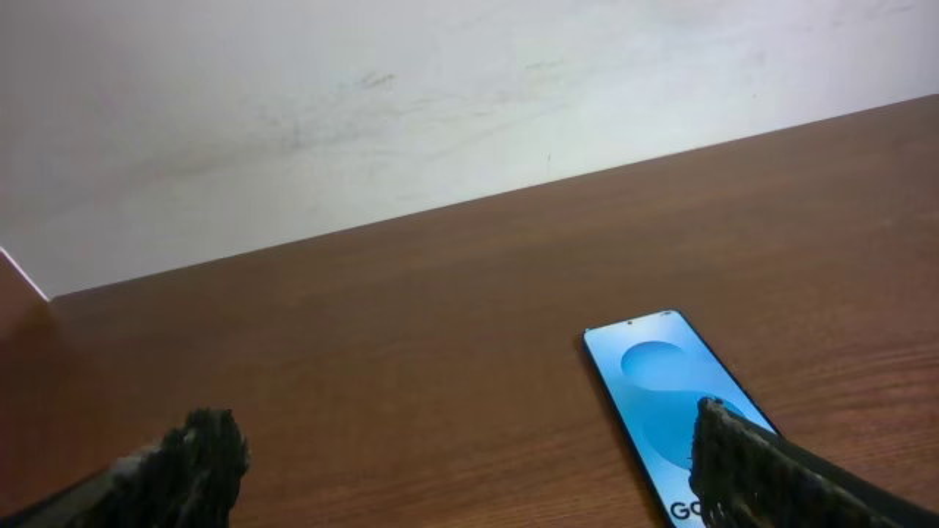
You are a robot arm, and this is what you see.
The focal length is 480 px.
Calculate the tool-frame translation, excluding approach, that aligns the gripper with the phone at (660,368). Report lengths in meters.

right by 0.124 metres, then down by 0.123 metres

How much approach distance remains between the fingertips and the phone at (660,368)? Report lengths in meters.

0.176 metres

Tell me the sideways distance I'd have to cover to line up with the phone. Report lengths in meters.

right by 0.124 metres

